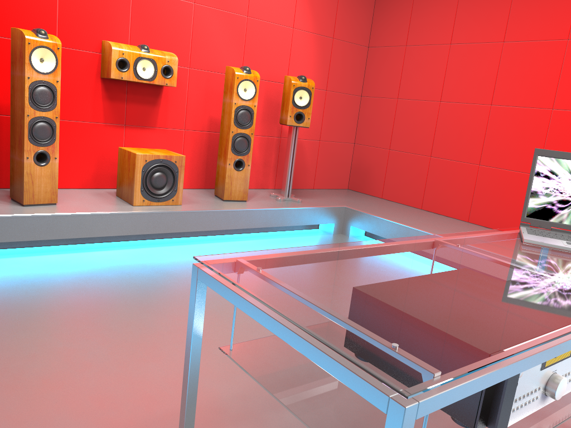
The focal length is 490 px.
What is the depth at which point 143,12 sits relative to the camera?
3698 millimetres

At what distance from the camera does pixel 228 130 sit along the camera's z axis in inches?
151

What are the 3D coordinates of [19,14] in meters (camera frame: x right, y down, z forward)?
(-1.74, -1.31, 3.23)

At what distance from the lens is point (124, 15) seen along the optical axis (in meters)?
3.62

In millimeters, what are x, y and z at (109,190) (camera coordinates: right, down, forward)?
(-1350, -177, 3782)

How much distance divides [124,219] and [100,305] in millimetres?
915

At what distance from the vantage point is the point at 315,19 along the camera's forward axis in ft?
15.3

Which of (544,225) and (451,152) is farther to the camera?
(451,152)

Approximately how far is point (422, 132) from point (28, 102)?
3.29 meters

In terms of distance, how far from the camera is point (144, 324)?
2.21 metres

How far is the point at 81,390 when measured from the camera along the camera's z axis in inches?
65.7

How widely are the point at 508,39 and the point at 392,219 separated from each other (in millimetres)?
1710

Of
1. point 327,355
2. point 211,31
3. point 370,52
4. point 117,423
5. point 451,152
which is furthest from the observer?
point 370,52

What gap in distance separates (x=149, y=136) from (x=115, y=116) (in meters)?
0.31

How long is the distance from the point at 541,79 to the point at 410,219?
1.44 meters

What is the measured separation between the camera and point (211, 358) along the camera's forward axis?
1.98 metres

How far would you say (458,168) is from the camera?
4.34 meters

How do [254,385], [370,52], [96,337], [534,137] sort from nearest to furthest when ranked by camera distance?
[254,385] < [96,337] < [534,137] < [370,52]

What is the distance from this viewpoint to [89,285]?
257 cm

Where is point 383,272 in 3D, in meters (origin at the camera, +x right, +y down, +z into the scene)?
(0.21, 0.12, 1.04)

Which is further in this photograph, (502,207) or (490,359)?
(502,207)

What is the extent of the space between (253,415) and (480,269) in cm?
92

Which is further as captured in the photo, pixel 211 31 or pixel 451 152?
pixel 451 152
